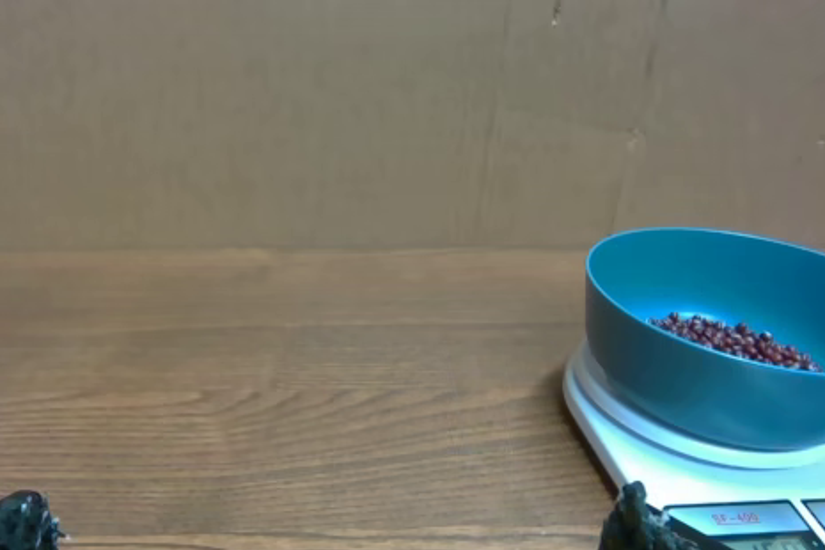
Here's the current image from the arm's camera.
Which way is the bowl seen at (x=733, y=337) from the fingertips, left or right, and how far?
A) left by 256 mm B) right by 256 mm
B)

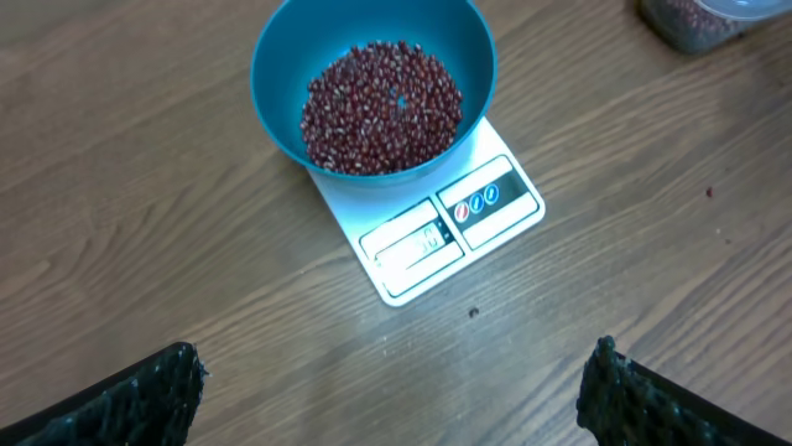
Which way is the bowl seen at (x=284, y=50) from the fingertips, left or right, and how far?
A) right by 85 mm B) left by 85 mm
B)

